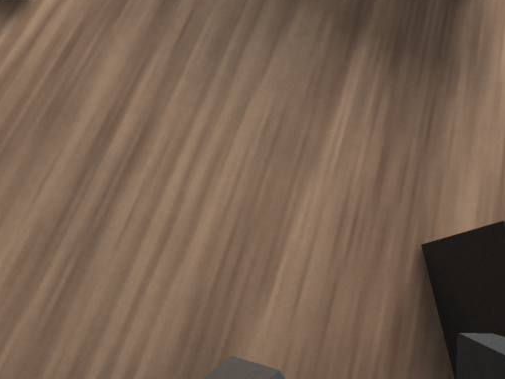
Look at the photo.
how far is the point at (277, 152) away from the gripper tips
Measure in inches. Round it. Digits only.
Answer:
3
